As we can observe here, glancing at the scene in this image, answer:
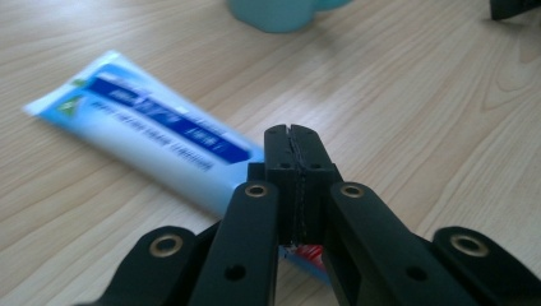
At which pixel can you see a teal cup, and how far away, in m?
(271,13), 0.190 m

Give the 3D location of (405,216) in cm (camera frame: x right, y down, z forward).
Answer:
(7.4, 3.5, 15.1)

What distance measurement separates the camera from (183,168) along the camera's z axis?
12.4cm

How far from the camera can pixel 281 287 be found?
129 millimetres

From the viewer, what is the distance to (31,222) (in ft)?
0.430

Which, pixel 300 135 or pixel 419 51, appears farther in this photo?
pixel 419 51

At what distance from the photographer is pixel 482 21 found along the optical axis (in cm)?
24.0

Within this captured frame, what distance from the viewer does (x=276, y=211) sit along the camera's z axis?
6.9 centimetres

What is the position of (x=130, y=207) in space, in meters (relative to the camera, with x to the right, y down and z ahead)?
(-0.071, 0.027, 0.139)

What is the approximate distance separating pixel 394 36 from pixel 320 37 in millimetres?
62

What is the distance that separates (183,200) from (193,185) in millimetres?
24

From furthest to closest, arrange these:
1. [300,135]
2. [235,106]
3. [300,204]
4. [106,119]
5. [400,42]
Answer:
[400,42] > [235,106] > [106,119] > [300,135] > [300,204]

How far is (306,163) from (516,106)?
7.88 inches

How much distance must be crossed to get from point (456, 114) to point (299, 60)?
0.374ft

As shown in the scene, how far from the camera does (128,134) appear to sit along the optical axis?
0.131 meters

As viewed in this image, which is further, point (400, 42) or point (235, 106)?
point (400, 42)

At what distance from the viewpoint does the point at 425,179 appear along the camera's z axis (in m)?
0.163

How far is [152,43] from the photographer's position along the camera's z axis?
7.44 inches
